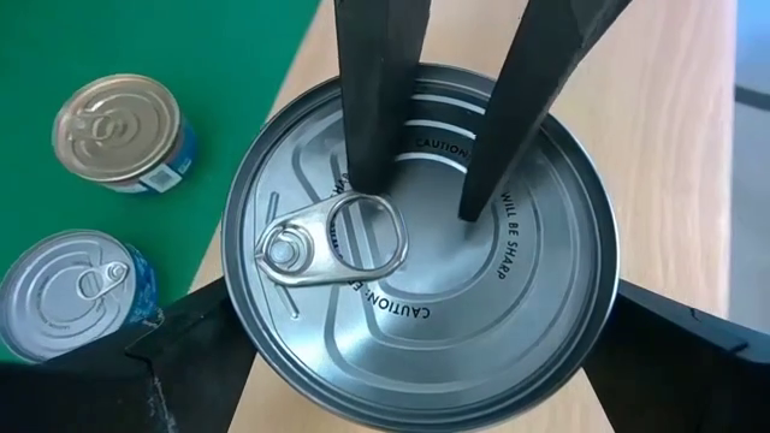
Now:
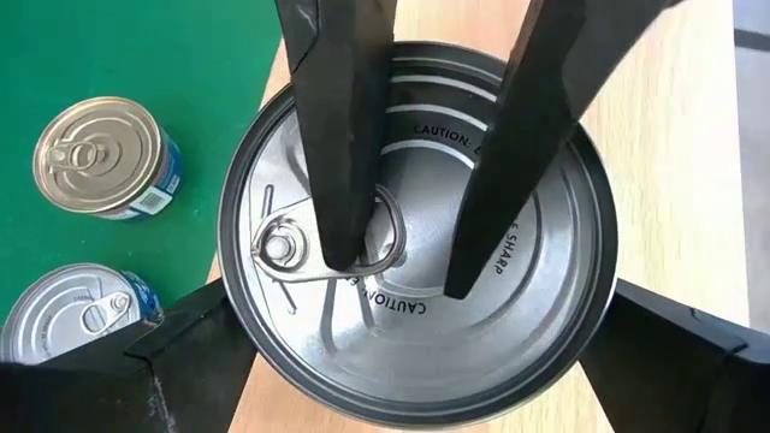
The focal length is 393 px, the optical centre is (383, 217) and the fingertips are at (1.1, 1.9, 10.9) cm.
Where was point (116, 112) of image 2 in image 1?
[140, 90]
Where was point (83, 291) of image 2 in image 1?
[83, 257]
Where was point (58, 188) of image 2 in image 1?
[74, 154]
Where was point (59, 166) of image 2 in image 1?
[79, 134]
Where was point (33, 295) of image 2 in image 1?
[33, 255]
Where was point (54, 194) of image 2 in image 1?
[69, 160]
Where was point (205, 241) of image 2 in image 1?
[209, 222]
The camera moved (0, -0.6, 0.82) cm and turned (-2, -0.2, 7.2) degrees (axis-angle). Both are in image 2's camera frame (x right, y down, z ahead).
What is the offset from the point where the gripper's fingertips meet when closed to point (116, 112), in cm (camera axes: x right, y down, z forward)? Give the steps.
Same point in image 1: (140, 90)
Lens distortion: small
With the camera's turn undone = (140, 90) rotated by (2, 0.2, -7.2) degrees = (124, 107)
Disparity in x = 124 − 116 = 8 px, too small to triangulate
Depth ≈ 25.7 cm
Right of the camera ≈ -17.7 cm
Down from the camera ≈ -7.0 cm
Offset = (right, down, depth) − fingertips = (-17.7, -7.0, 25.7) − (1.1, 1.9, 10.9) = (-18.8, -8.9, 14.8) cm
Would closing now pinch that exact spot? no
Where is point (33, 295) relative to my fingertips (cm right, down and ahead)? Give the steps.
Same point in image 1: (33, 255)
Lens distortion: small
With the camera's turn undone = (33, 255) rotated by (2, 0.2, -7.2) degrees = (44, 284)
Disparity in x = 44 − 33 = 11 px
Pixels from centre = 44 − 383 = -339 px
Depth = (focal length × move right − pixels from centre × move ahead) ÷ disparity = (393 × 0 − (-339) × 0.82) ÷ 11 = (0 − (-277.98)) ÷ 11 = 277.98 ÷ 11 = 25.3 cm
Right of the camera ≈ -22.9 cm
Down from the camera ≈ 5.1 cm
Offset = (right, down, depth) − fingertips = (-22.9, 5.1, 25.3) − (1.1, 1.9, 10.9) = (-24.0, 3.2, 14.4) cm
Would closing now pinch that exact spot? no
